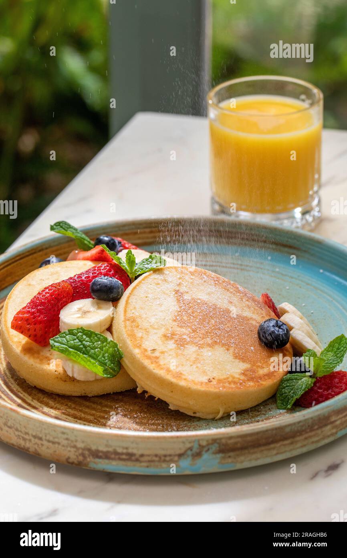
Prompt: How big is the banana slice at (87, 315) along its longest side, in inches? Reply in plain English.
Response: Around 1 inch, longest side.

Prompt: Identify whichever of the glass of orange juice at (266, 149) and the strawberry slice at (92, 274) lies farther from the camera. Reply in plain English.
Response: That would be the glass of orange juice.

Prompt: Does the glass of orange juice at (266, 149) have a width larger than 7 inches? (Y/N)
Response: N

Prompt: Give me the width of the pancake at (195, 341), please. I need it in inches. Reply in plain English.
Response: 4 inches wide.

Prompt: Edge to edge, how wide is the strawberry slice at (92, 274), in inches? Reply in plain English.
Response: Somewhere near 1 inch.

